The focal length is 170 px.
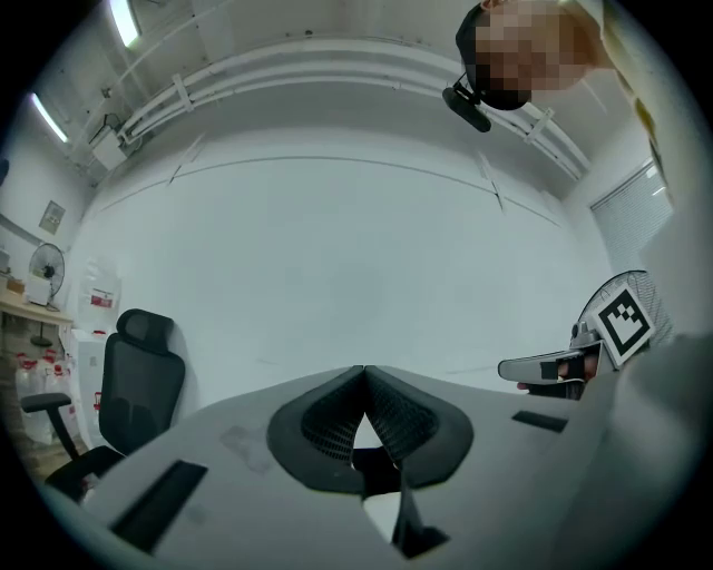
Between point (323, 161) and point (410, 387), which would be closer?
point (410, 387)

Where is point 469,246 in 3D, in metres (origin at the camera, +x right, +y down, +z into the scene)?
(0.552, -0.185, 0.746)

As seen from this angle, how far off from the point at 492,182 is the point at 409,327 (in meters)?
1.251

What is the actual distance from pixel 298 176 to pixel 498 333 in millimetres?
1272

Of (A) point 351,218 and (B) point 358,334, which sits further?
(A) point 351,218

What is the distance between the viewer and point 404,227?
2.421ft

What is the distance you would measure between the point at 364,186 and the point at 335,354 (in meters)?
0.789

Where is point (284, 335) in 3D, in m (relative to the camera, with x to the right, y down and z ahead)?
(-0.274, 0.193, 0.574)

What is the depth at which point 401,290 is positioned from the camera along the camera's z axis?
0.657 m

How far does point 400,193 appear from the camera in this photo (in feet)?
2.613

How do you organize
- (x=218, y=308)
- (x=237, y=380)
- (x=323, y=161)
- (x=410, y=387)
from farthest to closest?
1. (x=323, y=161)
2. (x=218, y=308)
3. (x=237, y=380)
4. (x=410, y=387)

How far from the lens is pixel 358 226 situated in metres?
0.720

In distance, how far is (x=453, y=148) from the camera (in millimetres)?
1012

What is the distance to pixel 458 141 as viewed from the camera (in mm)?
1067

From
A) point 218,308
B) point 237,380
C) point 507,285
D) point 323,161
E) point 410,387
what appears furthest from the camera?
point 323,161

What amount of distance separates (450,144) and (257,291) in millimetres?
1680

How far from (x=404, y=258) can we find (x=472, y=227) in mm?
470

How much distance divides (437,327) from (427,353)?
0.359 ft

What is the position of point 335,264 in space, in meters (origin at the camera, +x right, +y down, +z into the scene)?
(-0.093, -0.076, 0.664)

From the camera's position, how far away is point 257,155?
818 mm

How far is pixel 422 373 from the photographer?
22.49 inches

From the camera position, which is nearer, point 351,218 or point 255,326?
point 255,326

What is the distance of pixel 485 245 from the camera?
76.0 cm
